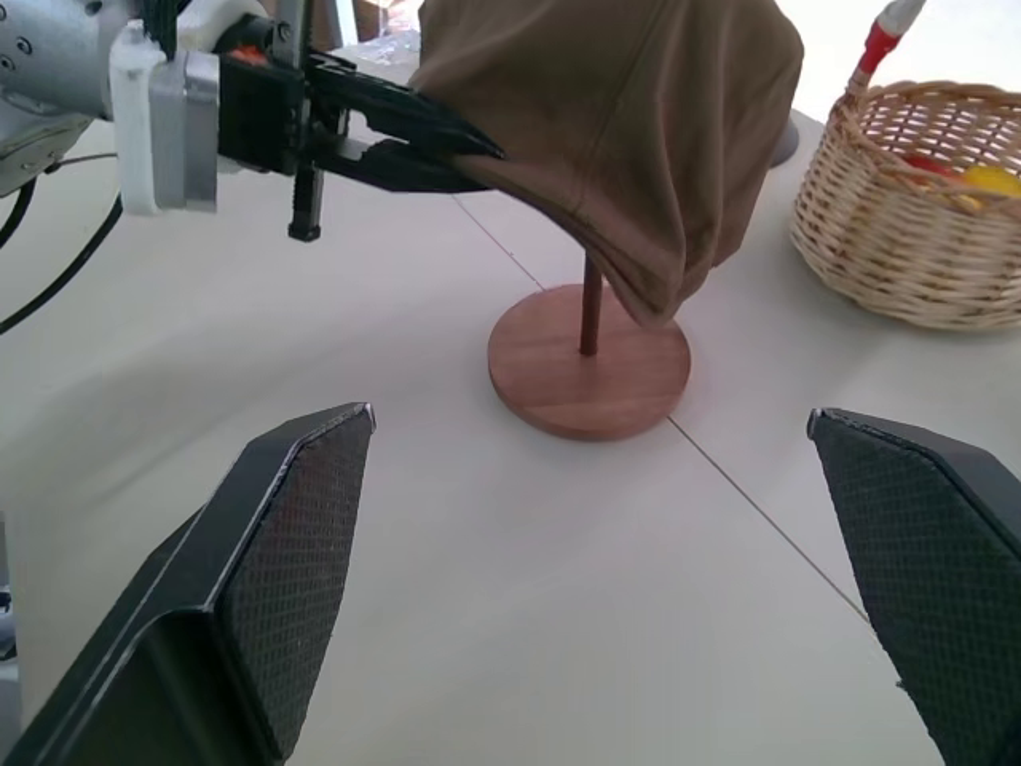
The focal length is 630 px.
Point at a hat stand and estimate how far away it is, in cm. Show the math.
Position in the image: (589, 363)
Endpoints: (499, 319), (672, 409)
Apparent size = sqrt((672 - 499)^2 + (409 - 319)^2) = 195 px
Physical size: about 13.7 cm
Depth = focal length * physical size / apparent size = 630 * 13.7 / 195 = 44.3 cm
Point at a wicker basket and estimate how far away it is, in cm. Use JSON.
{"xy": [918, 200], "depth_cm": 39.9}
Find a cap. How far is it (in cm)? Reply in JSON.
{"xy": [637, 118], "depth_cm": 24.4}
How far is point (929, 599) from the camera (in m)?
0.073
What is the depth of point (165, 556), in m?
0.062
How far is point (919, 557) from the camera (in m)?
0.075
